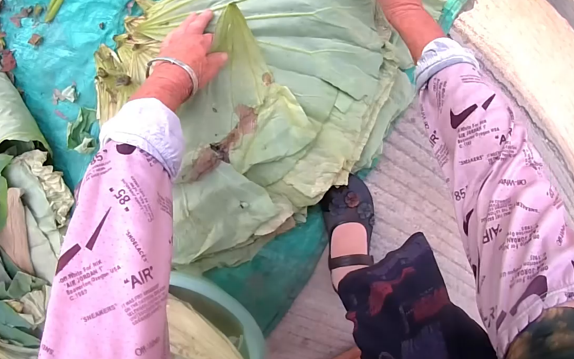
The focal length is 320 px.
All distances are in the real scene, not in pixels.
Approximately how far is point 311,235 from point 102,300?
40.5 cm

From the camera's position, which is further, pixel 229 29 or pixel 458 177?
pixel 229 29

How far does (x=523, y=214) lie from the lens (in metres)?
0.198

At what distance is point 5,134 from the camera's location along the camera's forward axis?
34.5cm

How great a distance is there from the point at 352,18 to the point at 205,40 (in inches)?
8.19

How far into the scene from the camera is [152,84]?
295 millimetres

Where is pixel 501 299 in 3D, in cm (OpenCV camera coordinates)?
(15.1, 7.3, 17.3)

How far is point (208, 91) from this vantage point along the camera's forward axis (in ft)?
1.336

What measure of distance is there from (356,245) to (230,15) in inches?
15.30

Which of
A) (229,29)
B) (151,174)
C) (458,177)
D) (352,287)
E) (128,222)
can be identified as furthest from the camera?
(352,287)

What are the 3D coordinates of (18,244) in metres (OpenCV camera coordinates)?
(-0.477, 0.095, 0.418)

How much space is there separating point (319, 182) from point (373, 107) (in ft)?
0.462

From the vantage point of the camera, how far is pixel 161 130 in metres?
0.269

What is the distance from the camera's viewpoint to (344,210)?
504mm

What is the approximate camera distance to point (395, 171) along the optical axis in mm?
540

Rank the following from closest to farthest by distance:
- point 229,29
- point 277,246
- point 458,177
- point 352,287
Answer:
point 458,177, point 229,29, point 352,287, point 277,246

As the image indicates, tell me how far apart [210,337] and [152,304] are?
0.354 meters

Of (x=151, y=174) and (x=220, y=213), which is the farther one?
(x=220, y=213)

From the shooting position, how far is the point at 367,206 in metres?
0.513

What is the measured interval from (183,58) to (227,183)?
0.180 meters

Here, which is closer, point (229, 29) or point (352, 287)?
point (229, 29)

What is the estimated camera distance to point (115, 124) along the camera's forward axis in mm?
258

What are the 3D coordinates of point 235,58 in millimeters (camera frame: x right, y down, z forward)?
(-65, -165, 410)
